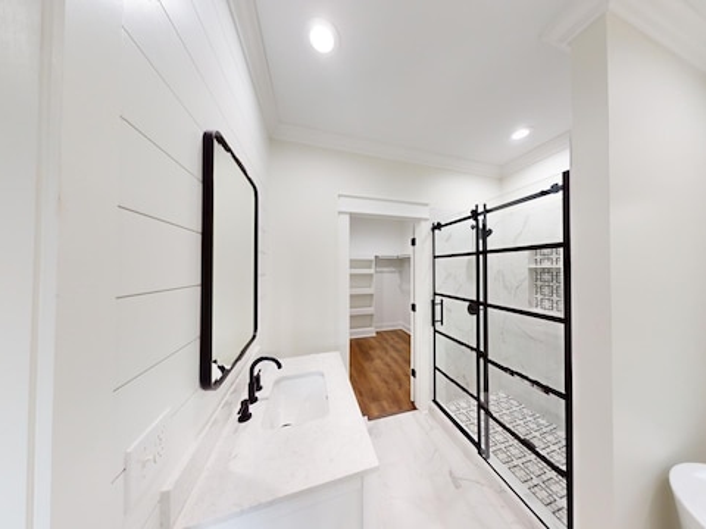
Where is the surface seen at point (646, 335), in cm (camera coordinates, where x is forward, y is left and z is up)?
(101, -124, -30)

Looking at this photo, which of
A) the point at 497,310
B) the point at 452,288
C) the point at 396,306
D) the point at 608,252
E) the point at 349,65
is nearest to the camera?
the point at 608,252

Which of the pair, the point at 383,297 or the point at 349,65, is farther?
the point at 383,297

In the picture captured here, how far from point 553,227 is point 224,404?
1847 millimetres

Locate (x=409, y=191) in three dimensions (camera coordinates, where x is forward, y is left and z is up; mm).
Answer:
(2380, -545, 670)

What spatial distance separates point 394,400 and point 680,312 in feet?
7.09

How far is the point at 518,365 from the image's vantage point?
1.65 metres

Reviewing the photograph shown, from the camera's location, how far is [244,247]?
1307mm

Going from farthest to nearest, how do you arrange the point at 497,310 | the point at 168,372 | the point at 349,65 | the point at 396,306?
the point at 396,306 → the point at 497,310 → the point at 349,65 → the point at 168,372

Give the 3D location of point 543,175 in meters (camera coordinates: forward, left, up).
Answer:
(2.22, -1.73, 0.80)

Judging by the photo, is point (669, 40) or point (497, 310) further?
point (497, 310)

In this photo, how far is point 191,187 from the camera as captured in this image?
0.81 meters

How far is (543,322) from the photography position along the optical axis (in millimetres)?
1454

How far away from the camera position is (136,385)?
553mm

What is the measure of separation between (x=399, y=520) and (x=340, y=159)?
8.13 ft

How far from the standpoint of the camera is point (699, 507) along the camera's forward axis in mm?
881

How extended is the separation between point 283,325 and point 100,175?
179 centimetres

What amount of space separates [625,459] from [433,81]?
2.06m

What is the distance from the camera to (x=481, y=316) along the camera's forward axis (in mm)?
1942

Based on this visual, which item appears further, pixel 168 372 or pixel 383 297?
pixel 383 297

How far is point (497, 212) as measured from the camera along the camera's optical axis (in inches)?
71.4

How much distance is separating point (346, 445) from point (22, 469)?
2.84 ft

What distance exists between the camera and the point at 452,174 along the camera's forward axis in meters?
2.50
